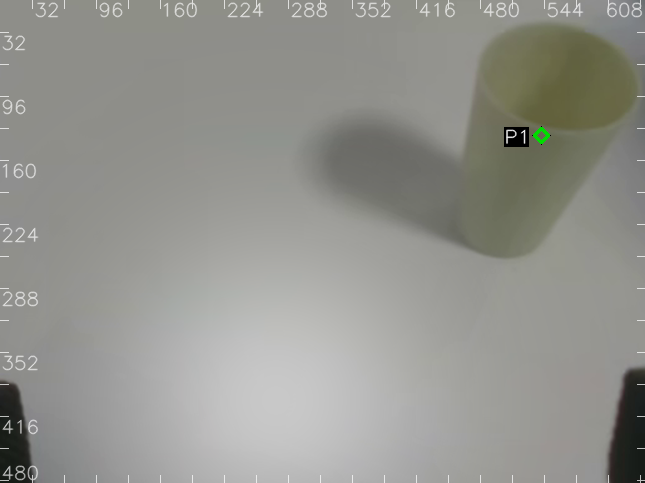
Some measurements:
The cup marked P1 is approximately 6 centimeters in width.
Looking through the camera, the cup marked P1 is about 30 centimeters away.
